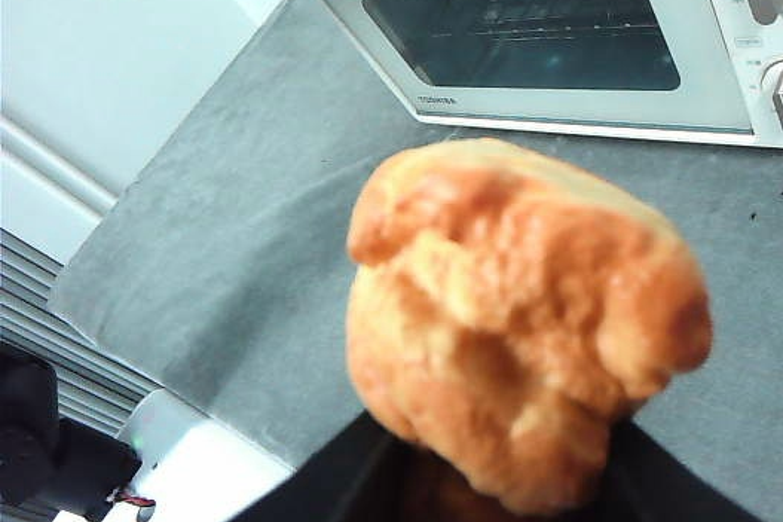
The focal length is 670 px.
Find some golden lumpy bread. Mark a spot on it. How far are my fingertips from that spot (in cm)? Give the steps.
Where the fingertips would meet: at (492, 398), depth ≈ 12.3 cm
Golden lumpy bread: at (520, 329), depth ≈ 8.3 cm
Ahead = object depth - fingertip depth = 8.3 - 12.3 = -4.0 cm
Right of the fingertips ≈ 0.3 cm
Down from the fingertips ≈ -1.8 cm
Straight-line distance = √(ahead² + right² + down²) = √((-4.0)² + 0.3² + (-1.8)²) = 4.4 cm
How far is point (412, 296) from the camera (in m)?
0.085
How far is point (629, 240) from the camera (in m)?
0.084
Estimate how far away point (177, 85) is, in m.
1.534
